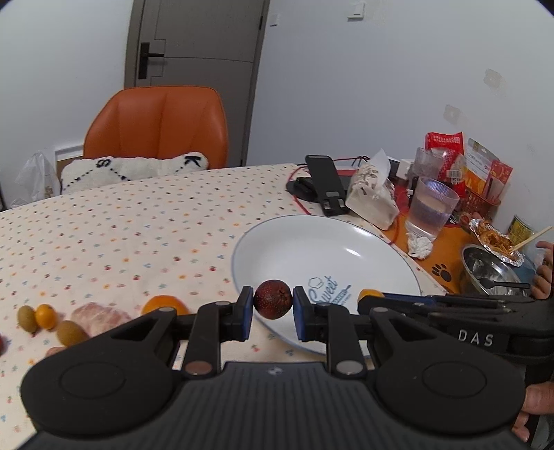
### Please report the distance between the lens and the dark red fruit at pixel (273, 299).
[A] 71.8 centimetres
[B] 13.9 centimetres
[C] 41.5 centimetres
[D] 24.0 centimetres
B

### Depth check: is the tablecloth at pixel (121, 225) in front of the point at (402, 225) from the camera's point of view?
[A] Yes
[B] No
A

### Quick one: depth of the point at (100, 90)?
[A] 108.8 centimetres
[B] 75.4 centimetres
A

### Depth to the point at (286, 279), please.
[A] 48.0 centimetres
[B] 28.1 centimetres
B

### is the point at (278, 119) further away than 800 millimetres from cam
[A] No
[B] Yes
B

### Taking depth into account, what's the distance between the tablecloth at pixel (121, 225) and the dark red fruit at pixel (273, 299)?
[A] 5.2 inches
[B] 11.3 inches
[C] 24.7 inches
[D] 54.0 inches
B

